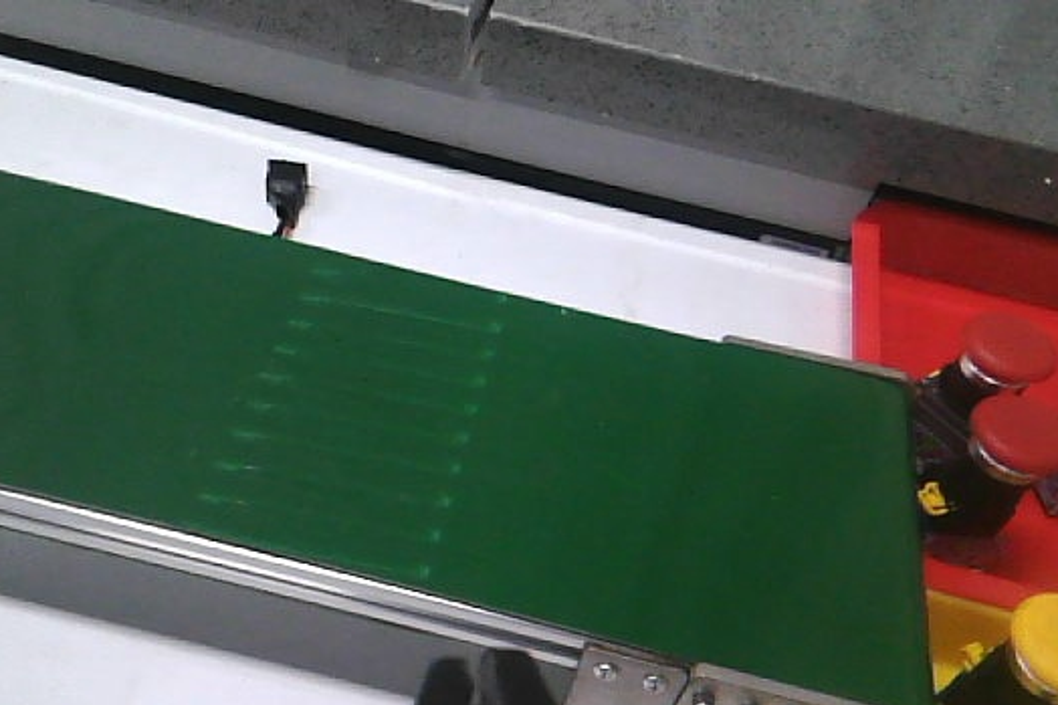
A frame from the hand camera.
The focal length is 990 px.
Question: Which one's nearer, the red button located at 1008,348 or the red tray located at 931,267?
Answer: the red button

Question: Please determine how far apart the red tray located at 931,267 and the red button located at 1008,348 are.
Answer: approximately 15.4 centimeters

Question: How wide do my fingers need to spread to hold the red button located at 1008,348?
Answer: approximately 3.6 centimeters

